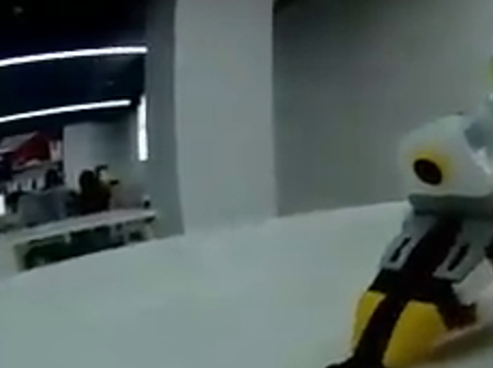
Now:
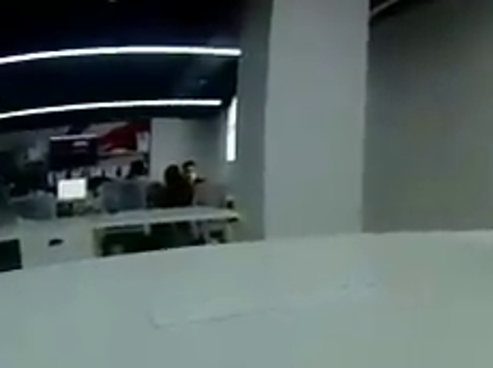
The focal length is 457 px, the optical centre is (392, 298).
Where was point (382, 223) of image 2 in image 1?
[296, 206]
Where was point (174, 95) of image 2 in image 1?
[84, 99]
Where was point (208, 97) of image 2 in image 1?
[117, 98]
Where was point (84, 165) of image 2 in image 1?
[0, 182]
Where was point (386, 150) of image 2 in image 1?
[297, 134]
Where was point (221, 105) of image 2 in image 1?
[131, 105]
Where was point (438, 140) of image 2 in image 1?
[347, 119]
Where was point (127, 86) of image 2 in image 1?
[37, 95]
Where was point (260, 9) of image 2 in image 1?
[164, 4]
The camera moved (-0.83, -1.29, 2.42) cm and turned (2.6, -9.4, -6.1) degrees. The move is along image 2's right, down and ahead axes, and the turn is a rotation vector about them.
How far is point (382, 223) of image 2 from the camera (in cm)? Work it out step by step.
In image 1: (296, 206)
Lens distortion: small
Corrected for the turn = (296, 206) rotated by (-2.6, 9.4, 6.1) degrees = (382, 223)
Shift in x = 382 - 382 = 0 px, too small to triangulate
Depth: about 389.7 cm
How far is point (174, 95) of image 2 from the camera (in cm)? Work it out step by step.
In image 1: (84, 99)
Lens distortion: too large to triangulate
Depth: about 475.0 cm
